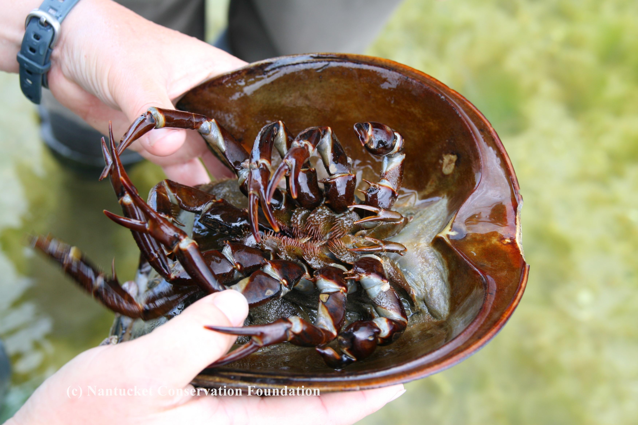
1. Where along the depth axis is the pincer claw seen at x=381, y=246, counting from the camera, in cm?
About 30.5 centimetres.
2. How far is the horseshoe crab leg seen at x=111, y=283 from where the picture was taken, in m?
0.282 metres from the camera.
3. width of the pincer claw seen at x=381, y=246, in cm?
My estimate is 0.6 centimetres.
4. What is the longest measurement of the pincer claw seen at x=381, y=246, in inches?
Probably 1.2 inches.
